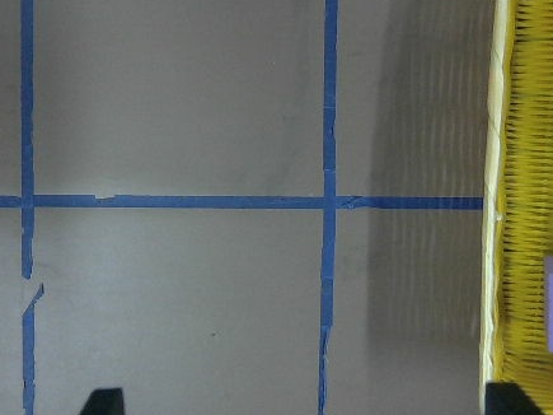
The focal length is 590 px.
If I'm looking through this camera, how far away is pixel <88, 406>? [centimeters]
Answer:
It's 13.6 cm away.
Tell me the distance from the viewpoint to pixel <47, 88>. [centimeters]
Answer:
46.2 cm.
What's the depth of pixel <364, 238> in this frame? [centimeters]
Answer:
48.2 cm from the camera.
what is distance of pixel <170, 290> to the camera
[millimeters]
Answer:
Close to 481 mm.
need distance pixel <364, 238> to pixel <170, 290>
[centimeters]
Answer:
Estimated: 16.3 cm.
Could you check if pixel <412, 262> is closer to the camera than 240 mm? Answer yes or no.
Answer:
No
